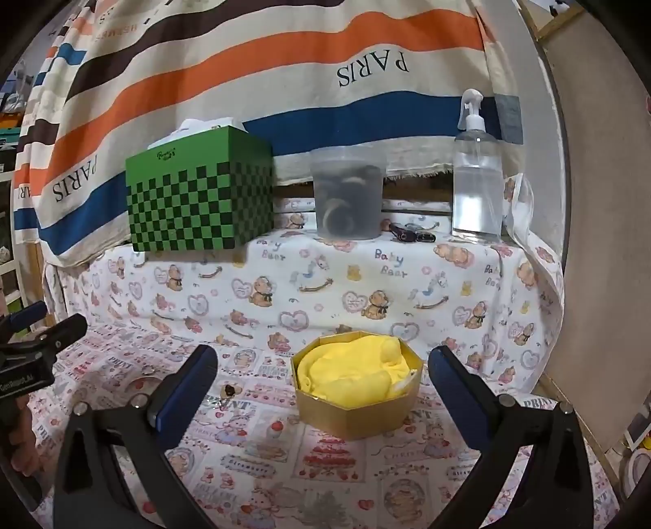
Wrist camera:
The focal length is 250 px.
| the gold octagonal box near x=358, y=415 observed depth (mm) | 166 |
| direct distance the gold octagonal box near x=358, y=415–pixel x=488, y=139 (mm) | 335 |
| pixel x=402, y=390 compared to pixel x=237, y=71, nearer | pixel x=402, y=390 |
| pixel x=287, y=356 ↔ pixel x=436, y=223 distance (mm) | 277 |
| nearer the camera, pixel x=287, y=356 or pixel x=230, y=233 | pixel x=230, y=233 |
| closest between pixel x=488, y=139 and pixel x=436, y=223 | pixel x=488, y=139 |
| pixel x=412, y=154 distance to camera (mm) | 282 |
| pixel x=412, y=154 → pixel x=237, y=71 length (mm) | 289 |
